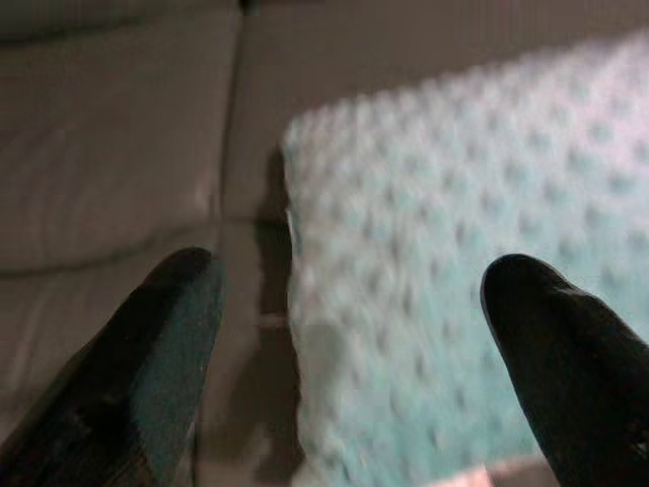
The spot at pixel x=440, y=444 or the spot at pixel x=342, y=187, which one's closer? Answer: the spot at pixel x=440, y=444
The spot at pixel x=547, y=414 or the spot at pixel x=235, y=353, which one's closer? Answer: the spot at pixel x=547, y=414
The spot at pixel x=363, y=295 or the spot at pixel x=188, y=251, which one's closer? Answer: the spot at pixel x=188, y=251
The spot at pixel x=547, y=414 and the spot at pixel x=342, y=187: distance? Answer: 16.8 cm
